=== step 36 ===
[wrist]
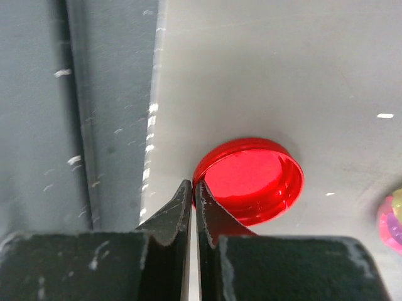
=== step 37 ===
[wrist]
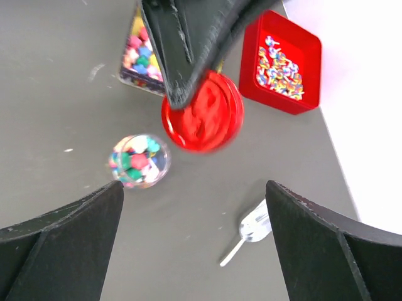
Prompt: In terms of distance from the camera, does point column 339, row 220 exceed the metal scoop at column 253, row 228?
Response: No

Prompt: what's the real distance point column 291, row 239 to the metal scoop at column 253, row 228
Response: Approx. 38.1 centimeters

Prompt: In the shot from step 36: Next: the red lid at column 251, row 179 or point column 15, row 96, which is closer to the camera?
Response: Point column 15, row 96

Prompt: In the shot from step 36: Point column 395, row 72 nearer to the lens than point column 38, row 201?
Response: Yes

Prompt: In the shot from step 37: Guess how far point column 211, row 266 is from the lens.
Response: Approx. 45.2 centimeters

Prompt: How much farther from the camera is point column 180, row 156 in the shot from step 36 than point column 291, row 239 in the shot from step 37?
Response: 3.9 centimeters

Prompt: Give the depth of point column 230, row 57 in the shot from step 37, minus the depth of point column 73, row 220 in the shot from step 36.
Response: 34.6 centimeters

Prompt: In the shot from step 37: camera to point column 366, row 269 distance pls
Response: Approx. 6.0 centimeters

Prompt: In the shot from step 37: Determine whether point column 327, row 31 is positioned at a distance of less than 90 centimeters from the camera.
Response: Yes

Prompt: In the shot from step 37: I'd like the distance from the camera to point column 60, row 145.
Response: Approx. 36.8 centimeters

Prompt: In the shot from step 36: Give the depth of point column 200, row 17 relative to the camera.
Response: Approx. 9.9 centimeters

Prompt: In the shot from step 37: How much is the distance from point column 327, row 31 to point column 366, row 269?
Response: Approx. 64.4 centimeters

